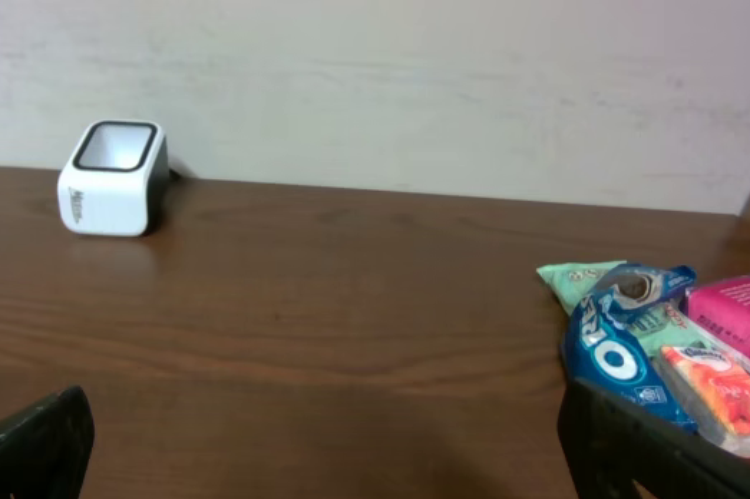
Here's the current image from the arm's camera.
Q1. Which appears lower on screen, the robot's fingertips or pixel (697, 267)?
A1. the robot's fingertips

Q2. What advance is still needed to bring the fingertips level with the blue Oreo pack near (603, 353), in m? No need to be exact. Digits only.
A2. 0.19

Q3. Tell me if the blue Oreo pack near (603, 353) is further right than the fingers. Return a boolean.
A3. true

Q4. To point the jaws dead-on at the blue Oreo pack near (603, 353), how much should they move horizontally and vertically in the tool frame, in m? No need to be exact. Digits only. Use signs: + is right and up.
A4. [0.19, -0.12]

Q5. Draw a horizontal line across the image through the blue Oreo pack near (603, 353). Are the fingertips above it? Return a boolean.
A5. false

